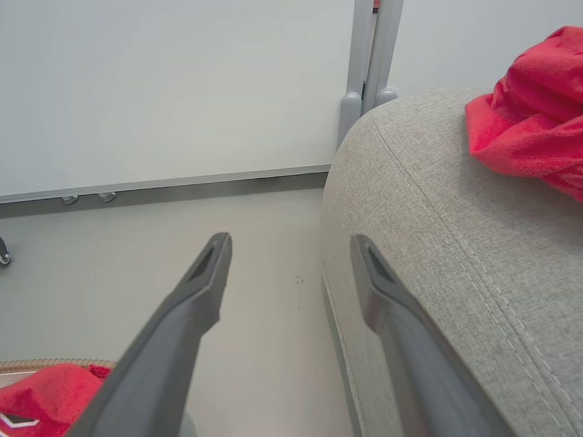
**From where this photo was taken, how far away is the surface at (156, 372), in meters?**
0.060 m

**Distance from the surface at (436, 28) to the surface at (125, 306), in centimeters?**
72.5 cm

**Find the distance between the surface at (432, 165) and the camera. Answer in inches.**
9.0 in

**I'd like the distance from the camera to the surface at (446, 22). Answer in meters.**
0.504 m

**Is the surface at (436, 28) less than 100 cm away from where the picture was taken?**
yes

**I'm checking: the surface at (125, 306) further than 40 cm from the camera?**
yes

